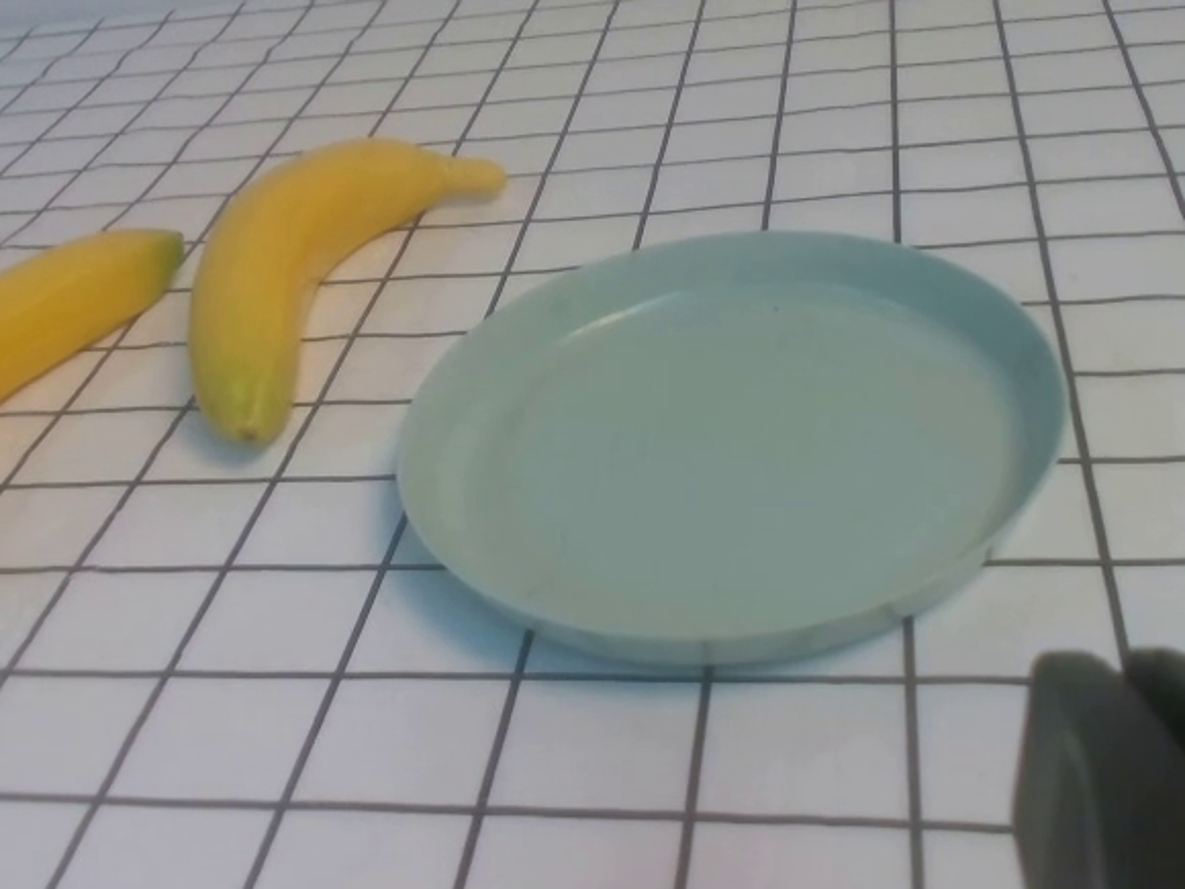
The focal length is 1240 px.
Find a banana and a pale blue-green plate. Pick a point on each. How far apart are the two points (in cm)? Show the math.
Banana: pixel (278, 236), depth ~ 43.7 cm
Pale blue-green plate: pixel (724, 448), depth ~ 36.9 cm
Gap in the image plane ~ 17.1 cm
Depth gap = 43.7 - 36.9 = 6.8 cm
Straight-line distance = sqrt(gap in the image plane**2 + depth gap**2) = sqrt(17.1**2 + 6.8**2) = 18.4 cm
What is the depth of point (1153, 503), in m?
0.33
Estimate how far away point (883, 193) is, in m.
0.48
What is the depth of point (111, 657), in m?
0.34
